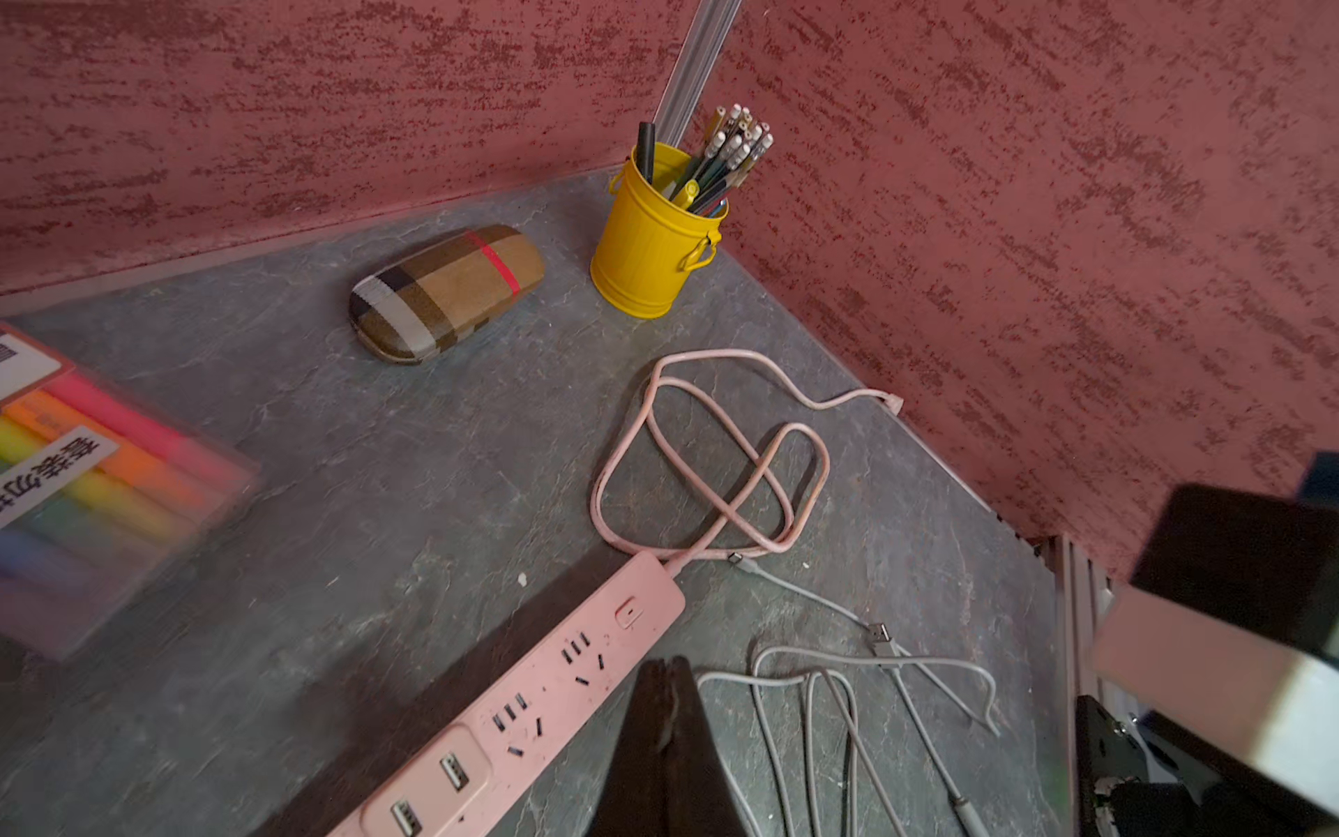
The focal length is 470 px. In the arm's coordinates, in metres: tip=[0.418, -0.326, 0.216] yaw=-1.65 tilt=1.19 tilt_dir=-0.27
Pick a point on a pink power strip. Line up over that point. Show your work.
Pink power strip: pixel (467, 777)
Spot straight below the gripper: (508, 760)
Gap right in the image ≈ -0.021 m
Gap up in the image ≈ -0.009 m
Image right, in the arm's axes = (cos(yaw), sin(yaw)) = (cos(-1.65), sin(-1.65)) = (-0.079, -0.997)
Image up, in the arm's axes = (-sin(yaw), cos(yaw)) = (0.997, -0.079)
Move = gap right × image right + gap up × image up = -0.021 × (-0.079, -0.997) + (-0.009) × (0.997, -0.079) = (-0.007, 0.022) m
Target = tip + move = (0.418, -0.326) + (-0.007, 0.022) = (0.411, -0.304) m
Length of the move = √((-0.007)² + 0.022²) = 0.023 m
Lined up before moving (within 0.02 m)? 0.023 ≥ 0.02, so no
